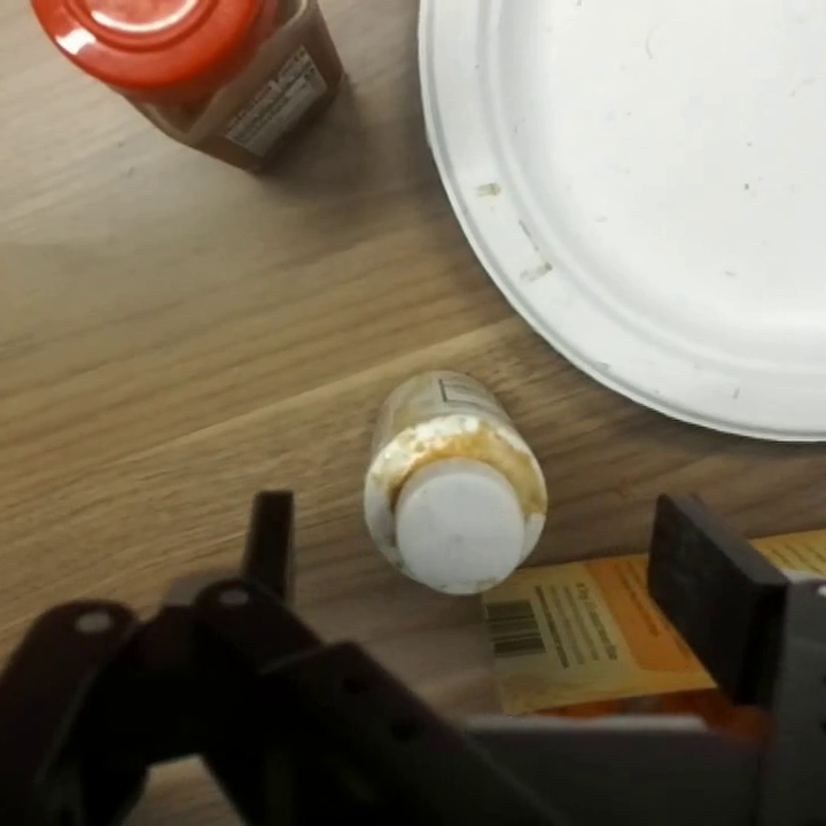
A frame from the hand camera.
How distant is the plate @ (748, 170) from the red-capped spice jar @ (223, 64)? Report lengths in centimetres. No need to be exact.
16

